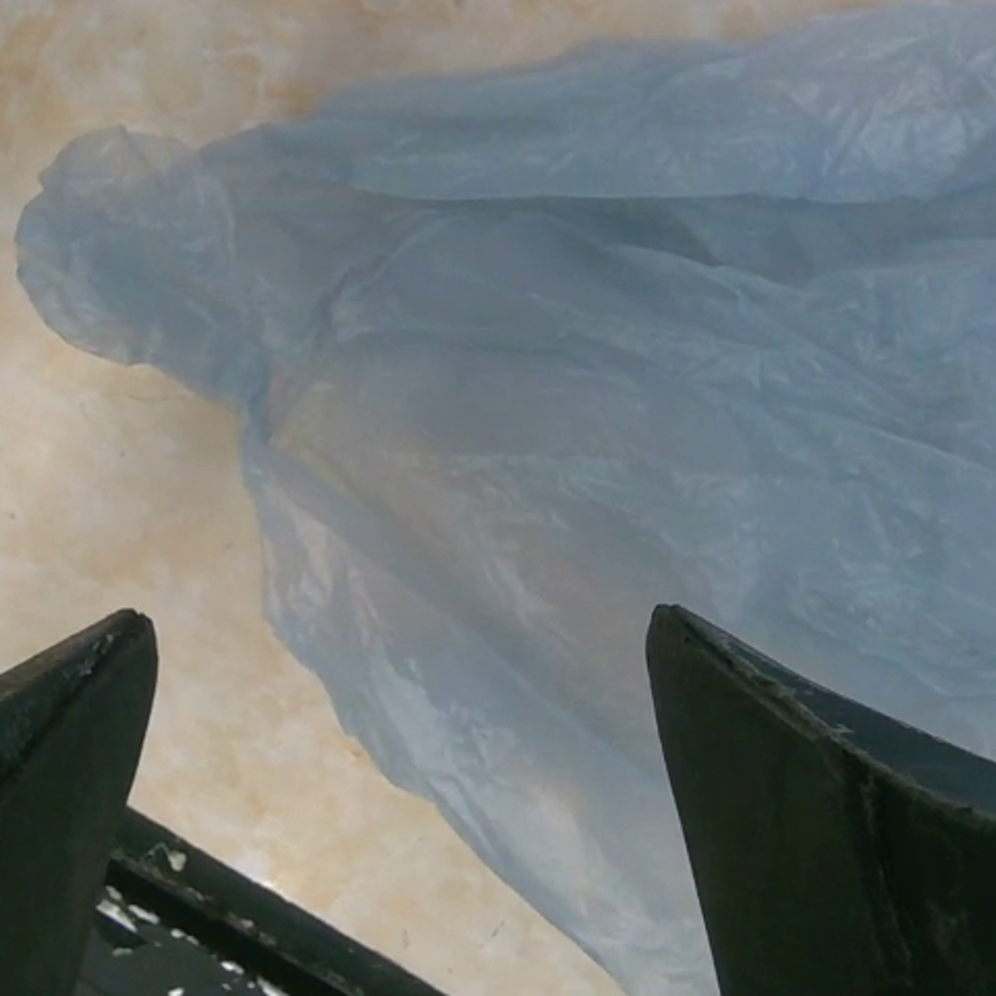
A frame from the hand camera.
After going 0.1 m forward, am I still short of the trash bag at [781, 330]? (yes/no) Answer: no
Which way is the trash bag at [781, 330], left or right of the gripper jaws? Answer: right
